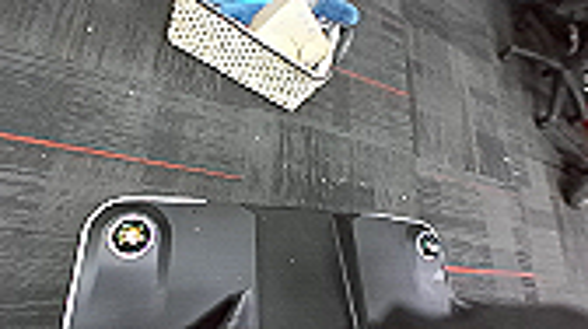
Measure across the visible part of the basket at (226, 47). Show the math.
Real span ≈ 37.5 cm
Edge pixels: (174, 24), (318, 87)
Apparent span = √((318 - 174)² + (87 - 24)²) = 157 px
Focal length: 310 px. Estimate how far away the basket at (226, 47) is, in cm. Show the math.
Distance = focal length · real span / apparent span = 310 · 37.5 / 157 = 74.0 cm
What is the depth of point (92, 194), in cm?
63.2
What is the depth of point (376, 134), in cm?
106.2
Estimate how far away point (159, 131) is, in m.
0.727
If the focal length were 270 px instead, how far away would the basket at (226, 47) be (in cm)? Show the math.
Distance = focal length · real span / apparent span = 270 · 37.5 / 157 = 64.5 cm
